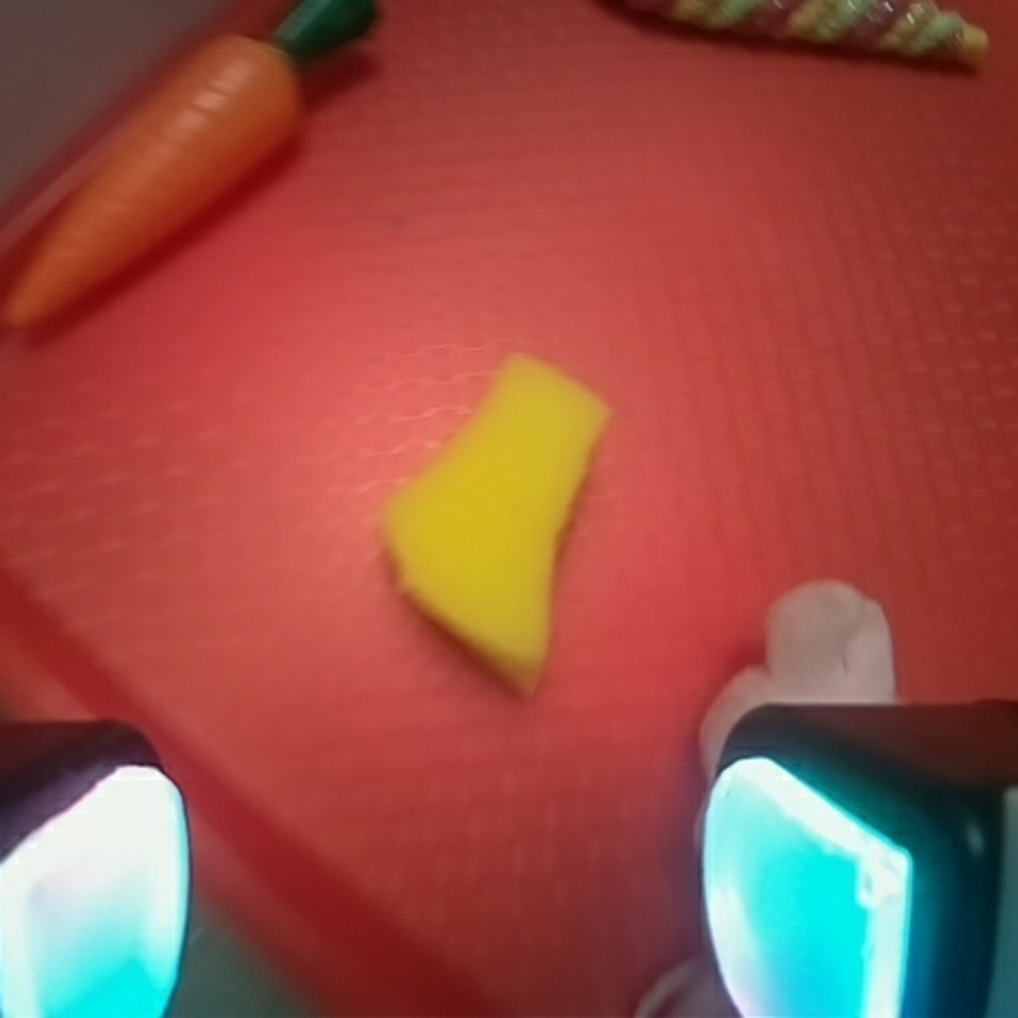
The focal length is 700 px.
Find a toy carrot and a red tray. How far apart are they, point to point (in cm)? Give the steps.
Toy carrot: pixel (227, 111), depth: about 19.6 cm
Red tray: pixel (802, 259), depth: about 20.6 cm
Offset in the image plane: about 17.6 cm
Depth offset = 20.6 - 19.6 = 1.0 cm
Total distance = sqrt(offset in the image plane^2 + depth offset^2) = sqrt(17.6^2 + 1.0^2) = 17.6 cm
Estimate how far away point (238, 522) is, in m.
0.190
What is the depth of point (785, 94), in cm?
21.7
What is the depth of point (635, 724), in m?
0.179
